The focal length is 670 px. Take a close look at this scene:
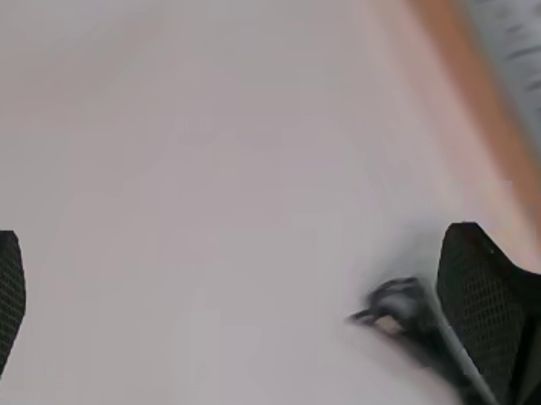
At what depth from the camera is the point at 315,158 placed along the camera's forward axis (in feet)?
1.384

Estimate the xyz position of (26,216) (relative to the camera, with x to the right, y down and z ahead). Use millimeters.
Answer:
(-149, 8, 389)

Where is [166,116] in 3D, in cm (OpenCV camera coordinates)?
(-6.7, -5.5, 42.1)

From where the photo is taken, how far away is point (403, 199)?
416 mm

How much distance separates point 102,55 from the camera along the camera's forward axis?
0.429m

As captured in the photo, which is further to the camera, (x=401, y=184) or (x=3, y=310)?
(x=401, y=184)

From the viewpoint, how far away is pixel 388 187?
418mm

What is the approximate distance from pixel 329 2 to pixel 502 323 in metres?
0.376

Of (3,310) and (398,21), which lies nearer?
(3,310)

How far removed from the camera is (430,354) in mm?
376

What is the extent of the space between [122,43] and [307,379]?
245mm

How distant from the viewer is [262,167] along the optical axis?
417 mm

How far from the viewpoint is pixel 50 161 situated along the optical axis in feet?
1.318

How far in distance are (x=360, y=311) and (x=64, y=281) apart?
0.172 metres

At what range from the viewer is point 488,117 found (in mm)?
430

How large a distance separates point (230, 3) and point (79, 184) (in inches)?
6.43

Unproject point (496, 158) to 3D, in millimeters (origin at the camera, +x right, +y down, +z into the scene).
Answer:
(138, -27, 430)

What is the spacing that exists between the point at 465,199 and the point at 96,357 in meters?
0.240

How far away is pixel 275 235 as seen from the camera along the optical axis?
0.399 meters

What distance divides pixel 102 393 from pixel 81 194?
12.1cm

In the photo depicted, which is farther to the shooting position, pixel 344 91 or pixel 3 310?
pixel 344 91
